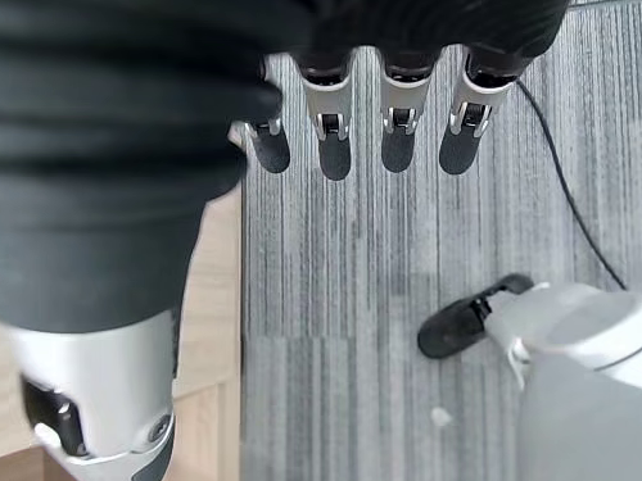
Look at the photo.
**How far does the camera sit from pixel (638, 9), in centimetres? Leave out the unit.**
58.2

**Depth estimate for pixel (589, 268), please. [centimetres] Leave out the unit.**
57.0

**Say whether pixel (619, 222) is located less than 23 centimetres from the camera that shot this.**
No

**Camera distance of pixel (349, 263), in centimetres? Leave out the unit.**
66.2

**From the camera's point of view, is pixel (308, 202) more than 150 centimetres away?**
No

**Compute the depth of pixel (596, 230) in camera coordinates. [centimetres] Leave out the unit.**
57.3

